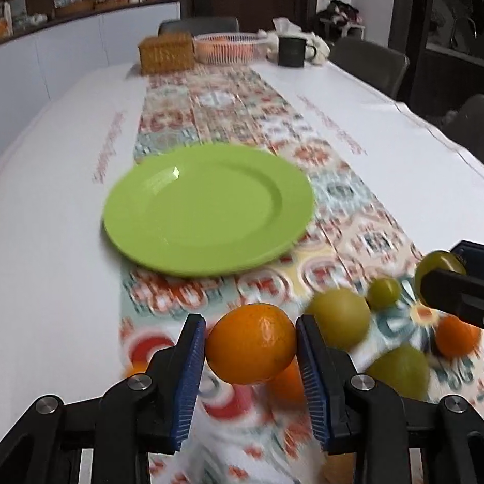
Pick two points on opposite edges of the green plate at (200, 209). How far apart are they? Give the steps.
Physical span ≈ 21.3 cm
Edges: (103, 221), (313, 198)
Span in pixels = √((313 − 103)² + (221 − 198)²) = 211 px
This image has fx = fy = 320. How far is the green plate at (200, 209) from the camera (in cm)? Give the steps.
Distance from the camera = focal length × physical span / span in pixels = 320 × 21.3 / 211 = 32.3 cm
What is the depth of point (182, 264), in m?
0.256
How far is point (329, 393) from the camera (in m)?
0.080
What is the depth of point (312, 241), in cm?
30.5
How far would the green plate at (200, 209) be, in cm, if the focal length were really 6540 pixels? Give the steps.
Distance from the camera = focal length × physical span / span in pixels = 6540 × 21.3 / 211 = 660.2 cm
